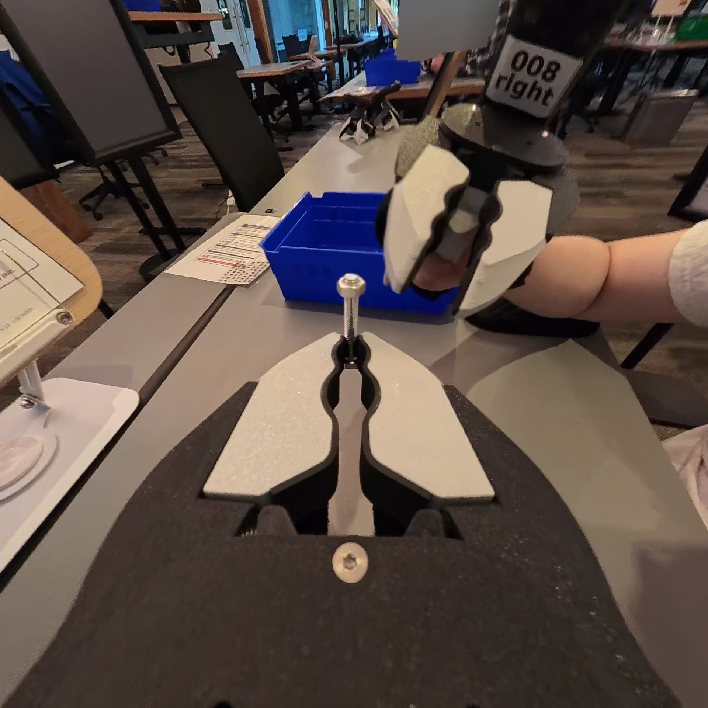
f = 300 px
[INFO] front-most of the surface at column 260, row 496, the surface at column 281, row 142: surface at column 260, row 496
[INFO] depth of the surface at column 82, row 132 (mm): 617
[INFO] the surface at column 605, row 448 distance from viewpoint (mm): 304
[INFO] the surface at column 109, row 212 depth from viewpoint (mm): 2815
